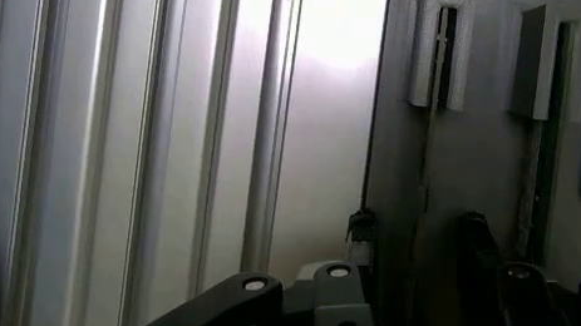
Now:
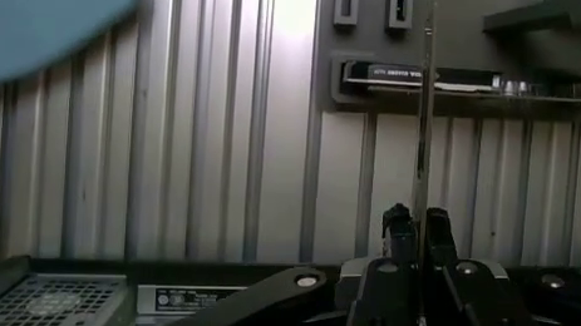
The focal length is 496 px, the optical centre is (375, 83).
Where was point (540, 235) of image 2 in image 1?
out of view
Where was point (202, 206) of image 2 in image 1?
out of view
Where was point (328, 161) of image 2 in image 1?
out of view
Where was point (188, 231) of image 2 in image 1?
out of view
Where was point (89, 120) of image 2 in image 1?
out of view
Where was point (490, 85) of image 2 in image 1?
out of view
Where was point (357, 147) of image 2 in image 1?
out of view
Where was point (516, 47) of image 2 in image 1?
out of view
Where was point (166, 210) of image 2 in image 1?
out of view
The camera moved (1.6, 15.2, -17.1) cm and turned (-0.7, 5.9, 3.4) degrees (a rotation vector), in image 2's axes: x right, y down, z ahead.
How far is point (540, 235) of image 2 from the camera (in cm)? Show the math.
Same point in image 1: out of view, so can't triangulate
Depth by eye: about 37.4 cm
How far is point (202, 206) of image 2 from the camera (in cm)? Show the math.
Same point in image 1: out of view, so can't triangulate
Depth by eye: about 34.0 cm
